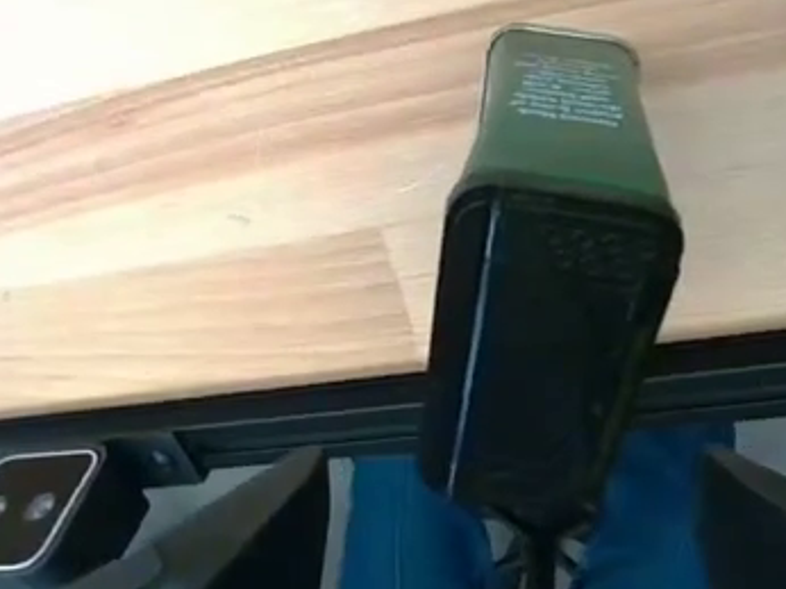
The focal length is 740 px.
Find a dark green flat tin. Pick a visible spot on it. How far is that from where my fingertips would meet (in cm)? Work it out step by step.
Where the fingertips would meet: pixel (522, 475), depth ≈ 10.9 cm
Dark green flat tin: pixel (548, 260), depth ≈ 9.6 cm
Ahead = object depth − fingertip depth = 9.6 − 10.9 = -1.3 cm
Right of the fingertips ≈ 0.2 cm
Down from the fingertips ≈ -3.0 cm
Total distance = √(ahead² + right² + down²) = √((-1.3)² + 0.2² + (-3.0)²) = 3.3 cm
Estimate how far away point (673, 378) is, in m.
0.205
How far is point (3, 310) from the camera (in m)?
0.226
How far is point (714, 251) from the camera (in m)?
0.185
